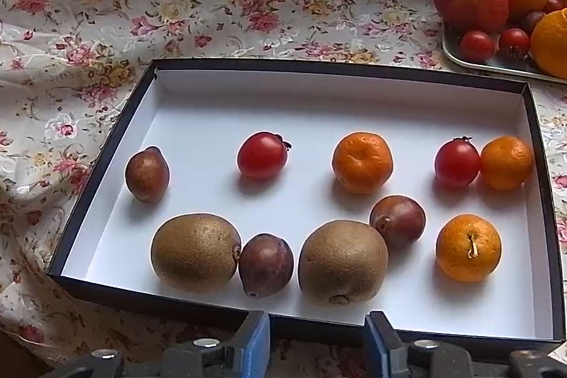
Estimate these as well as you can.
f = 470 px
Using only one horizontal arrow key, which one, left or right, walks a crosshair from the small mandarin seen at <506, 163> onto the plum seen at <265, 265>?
left

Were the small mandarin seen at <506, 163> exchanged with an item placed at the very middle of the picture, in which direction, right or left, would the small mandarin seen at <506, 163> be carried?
left

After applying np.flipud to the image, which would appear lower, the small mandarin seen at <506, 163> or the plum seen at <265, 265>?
the small mandarin

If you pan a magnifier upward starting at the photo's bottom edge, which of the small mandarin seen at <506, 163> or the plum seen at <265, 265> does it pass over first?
the plum

